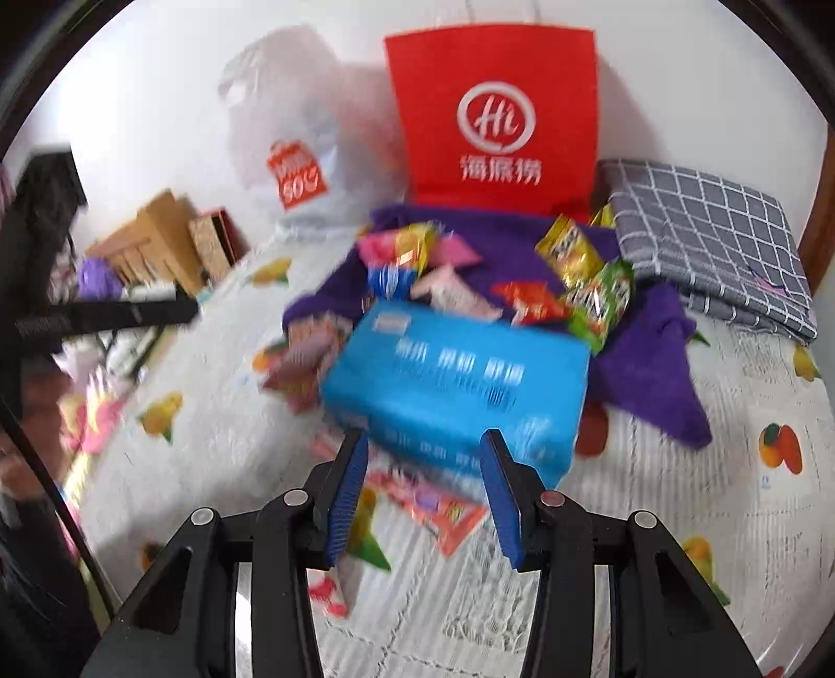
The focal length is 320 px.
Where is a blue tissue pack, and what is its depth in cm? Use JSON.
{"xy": [418, 377], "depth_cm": 18.1}
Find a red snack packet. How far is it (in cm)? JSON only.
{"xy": [535, 304], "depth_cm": 25.1}
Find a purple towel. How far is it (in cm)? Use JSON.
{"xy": [642, 370], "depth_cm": 18.5}
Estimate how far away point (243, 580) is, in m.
0.157
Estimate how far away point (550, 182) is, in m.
0.306
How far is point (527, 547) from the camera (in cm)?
6.2
